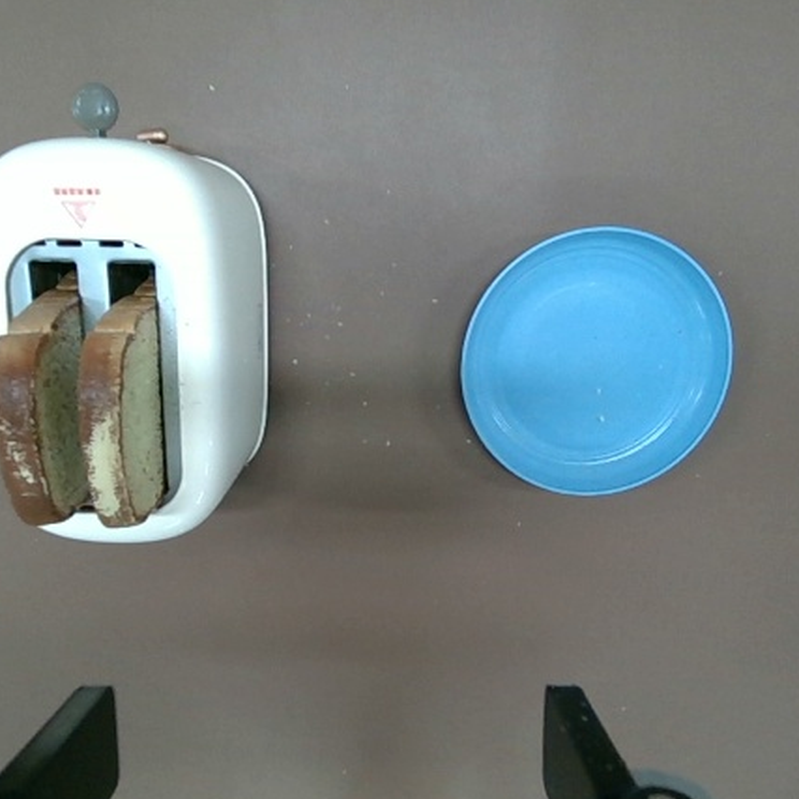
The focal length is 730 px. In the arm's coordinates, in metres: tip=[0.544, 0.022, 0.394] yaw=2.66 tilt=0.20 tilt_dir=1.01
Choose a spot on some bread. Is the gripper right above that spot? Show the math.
Bread: pixel (32, 362)
Spot straight below the gripper: (373, 357)
Offset right in the picture: about -0.148 m
Offset up in the picture: about 0.044 m
Picture right, in the arm's axes = (cos(yaw), sin(yaw)) = (cos(2.66), sin(2.66)) = (-0.886, 0.463)
Picture up, in the arm's axes = (-sin(yaw), cos(yaw)) = (-0.463, -0.886)
Move = offset right * picture right + offset up * picture up = -0.148 * (-0.886, 0.463) + 0.044 * (-0.463, -0.886) = (0.111, -0.108) m
Goal = tip + move = (0.544, 0.022) + (0.111, -0.108) = (0.655, -0.086) m
Length of the move = sqrt(0.111^2 + (-0.108)^2) = 0.155 m
Lined up (within 0.02 m)? 0.155 >= 0.02, so no
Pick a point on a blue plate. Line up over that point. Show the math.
Blue plate: pixel (599, 348)
Spot straight below the gripper: (373, 357)
Offset right in the picture: about 0.171 m
Offset up in the picture: about 0.005 m
Picture right, in the arm's axes = (cos(yaw), sin(yaw)) = (cos(2.66), sin(2.66)) = (-0.886, 0.463)
Picture up, in the arm's axes = (-sin(yaw), cos(yaw)) = (-0.463, -0.886)
Move = offset right * picture right + offset up * picture up = 0.171 * (-0.886, 0.463) + 0.005 * (-0.463, -0.886) = (-0.154, 0.075) m
Goal = tip + move = (0.544, 0.022) + (-0.154, 0.075) = (0.390, 0.097) m
Length of the move = sqrt((-0.154)^2 + 0.075^2) = 0.171 m
Already lined up (within 0.02 m)? 0.171 >= 0.02, so no
